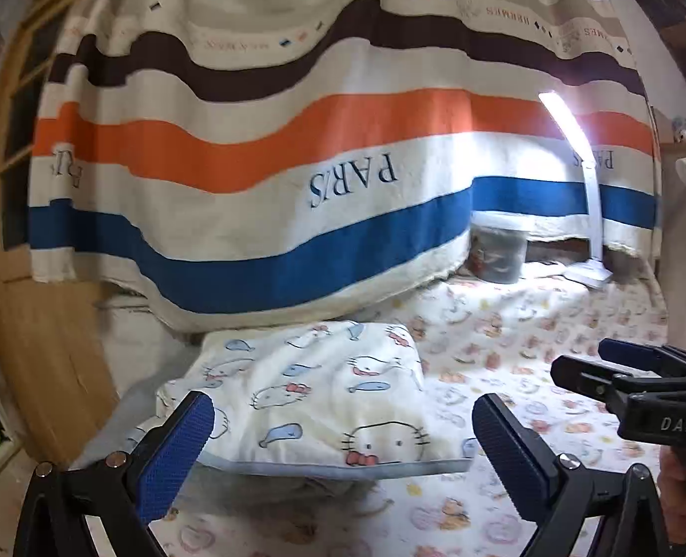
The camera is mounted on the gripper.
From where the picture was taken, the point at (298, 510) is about 20.6 cm away.
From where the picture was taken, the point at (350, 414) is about 18.5 cm away.
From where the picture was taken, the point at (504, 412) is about 8.4 cm away.
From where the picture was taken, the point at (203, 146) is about 29.3 cm away.
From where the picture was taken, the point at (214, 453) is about 16.0 cm away.
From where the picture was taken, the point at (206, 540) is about 16.3 cm away.
